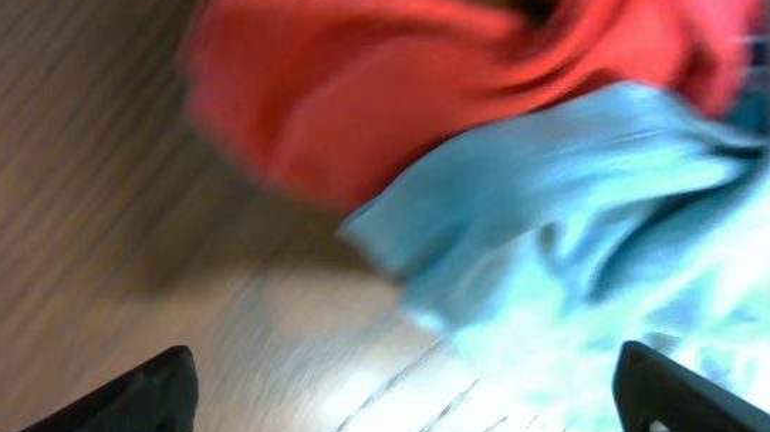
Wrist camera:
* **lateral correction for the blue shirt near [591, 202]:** Right
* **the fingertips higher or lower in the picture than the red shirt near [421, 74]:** Lower
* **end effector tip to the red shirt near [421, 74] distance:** 0.07 m
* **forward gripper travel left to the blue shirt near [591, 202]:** 0.03 m
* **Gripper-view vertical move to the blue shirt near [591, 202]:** Up
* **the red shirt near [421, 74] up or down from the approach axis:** Up
